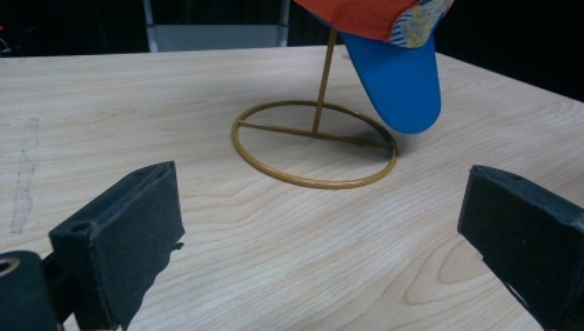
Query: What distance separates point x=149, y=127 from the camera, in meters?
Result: approximately 0.278 meters
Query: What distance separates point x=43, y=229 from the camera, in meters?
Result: approximately 0.172 meters
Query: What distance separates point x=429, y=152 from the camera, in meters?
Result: approximately 0.296 meters
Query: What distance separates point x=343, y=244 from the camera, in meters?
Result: approximately 0.186 meters
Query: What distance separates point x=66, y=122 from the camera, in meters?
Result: approximately 0.271 meters
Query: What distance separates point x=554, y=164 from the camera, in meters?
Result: approximately 0.303 meters
